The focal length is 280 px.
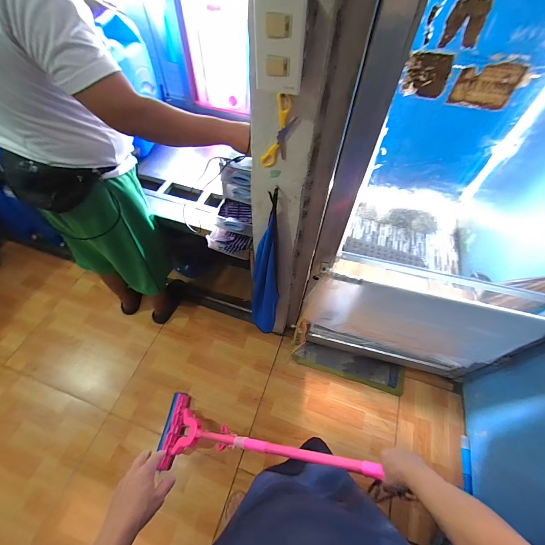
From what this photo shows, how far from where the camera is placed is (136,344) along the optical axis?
4.792 feet

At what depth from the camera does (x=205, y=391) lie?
1.342 m

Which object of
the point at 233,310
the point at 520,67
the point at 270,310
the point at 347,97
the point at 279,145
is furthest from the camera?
the point at 233,310

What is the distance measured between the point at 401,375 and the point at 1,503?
1808mm

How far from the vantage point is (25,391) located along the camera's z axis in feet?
4.439

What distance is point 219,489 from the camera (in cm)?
112.9

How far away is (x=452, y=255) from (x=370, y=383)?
114.6 cm

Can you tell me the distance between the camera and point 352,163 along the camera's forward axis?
1.898 ft

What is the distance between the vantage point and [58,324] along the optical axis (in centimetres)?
157.0

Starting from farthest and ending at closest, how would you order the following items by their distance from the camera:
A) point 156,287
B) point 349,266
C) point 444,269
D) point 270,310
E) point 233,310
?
1. point 444,269
2. point 233,310
3. point 349,266
4. point 156,287
5. point 270,310

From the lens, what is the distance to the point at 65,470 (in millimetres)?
1147

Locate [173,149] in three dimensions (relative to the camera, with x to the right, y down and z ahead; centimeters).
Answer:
(-48.1, -59.4, 133.7)

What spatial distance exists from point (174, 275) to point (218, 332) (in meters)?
0.492

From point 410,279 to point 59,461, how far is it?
1778 millimetres

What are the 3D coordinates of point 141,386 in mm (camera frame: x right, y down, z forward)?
(-625, 547, 1321)

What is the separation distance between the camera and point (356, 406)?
1337mm

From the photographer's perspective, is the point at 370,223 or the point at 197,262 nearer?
the point at 197,262

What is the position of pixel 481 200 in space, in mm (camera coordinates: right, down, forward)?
(1366, -472, 1804)

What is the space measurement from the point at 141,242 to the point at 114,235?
9.6cm

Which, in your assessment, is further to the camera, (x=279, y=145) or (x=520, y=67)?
(x=279, y=145)

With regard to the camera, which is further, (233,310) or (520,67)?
(233,310)

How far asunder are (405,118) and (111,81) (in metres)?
0.578

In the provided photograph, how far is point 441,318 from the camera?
0.937 m
